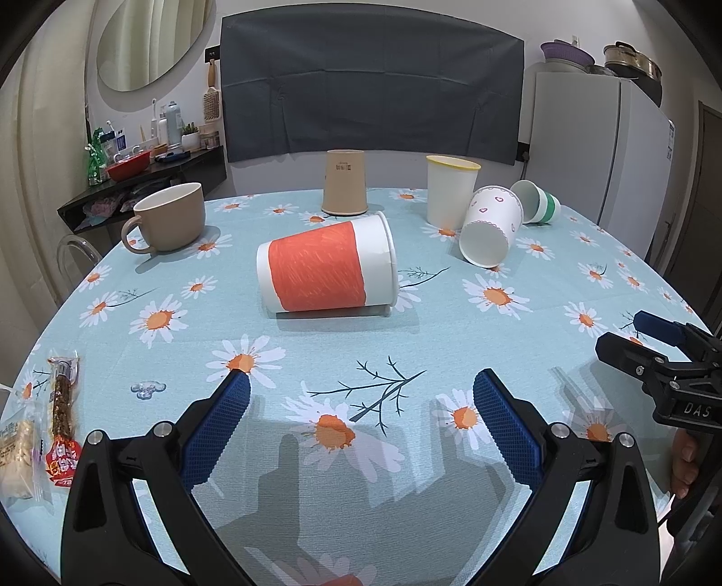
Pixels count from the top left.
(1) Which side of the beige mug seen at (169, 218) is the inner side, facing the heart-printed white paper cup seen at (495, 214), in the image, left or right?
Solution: right
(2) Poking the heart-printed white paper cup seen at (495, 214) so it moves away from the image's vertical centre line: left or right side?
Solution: left
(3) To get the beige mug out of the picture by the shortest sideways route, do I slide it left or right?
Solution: left
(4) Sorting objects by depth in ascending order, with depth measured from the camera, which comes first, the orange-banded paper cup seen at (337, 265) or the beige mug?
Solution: the orange-banded paper cup
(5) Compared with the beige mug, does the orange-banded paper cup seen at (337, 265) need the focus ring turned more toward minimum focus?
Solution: yes
